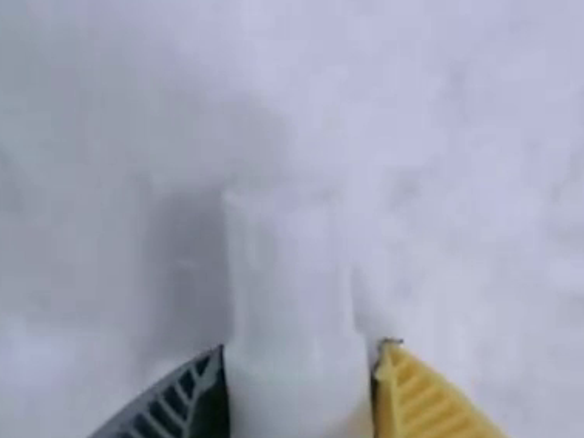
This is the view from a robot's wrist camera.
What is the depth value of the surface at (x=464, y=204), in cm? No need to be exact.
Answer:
12 cm
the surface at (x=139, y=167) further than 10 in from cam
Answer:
no
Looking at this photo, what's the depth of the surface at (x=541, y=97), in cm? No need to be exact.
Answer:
12 cm
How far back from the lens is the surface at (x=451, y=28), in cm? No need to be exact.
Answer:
11 cm
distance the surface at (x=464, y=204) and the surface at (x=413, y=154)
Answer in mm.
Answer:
13 mm
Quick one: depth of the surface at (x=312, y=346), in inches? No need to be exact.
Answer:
4 in
